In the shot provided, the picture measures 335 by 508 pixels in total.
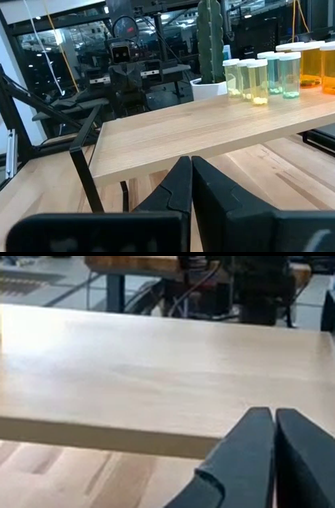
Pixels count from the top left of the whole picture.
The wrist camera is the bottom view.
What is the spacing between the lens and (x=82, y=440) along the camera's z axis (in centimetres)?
24.4

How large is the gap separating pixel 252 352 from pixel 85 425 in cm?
14.3

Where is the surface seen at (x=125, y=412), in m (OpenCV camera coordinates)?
(-0.019, 0.014, 0.254)

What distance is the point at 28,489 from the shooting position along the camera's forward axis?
1.509ft

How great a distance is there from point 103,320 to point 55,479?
0.15 metres

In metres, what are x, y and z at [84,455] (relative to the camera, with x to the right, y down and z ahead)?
(-0.077, 0.069, 0.512)

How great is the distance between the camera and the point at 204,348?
352 mm

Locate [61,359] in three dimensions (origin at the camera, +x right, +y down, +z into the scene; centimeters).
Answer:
(-6.2, -1.4, 32.2)

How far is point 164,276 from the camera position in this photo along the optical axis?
1.73 meters

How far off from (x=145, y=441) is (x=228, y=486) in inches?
6.61

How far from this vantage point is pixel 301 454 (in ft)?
0.26

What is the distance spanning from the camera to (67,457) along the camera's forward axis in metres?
0.51

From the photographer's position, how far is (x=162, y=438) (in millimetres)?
235

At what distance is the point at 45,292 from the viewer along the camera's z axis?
4.33 metres

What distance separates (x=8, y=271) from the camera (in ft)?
16.36
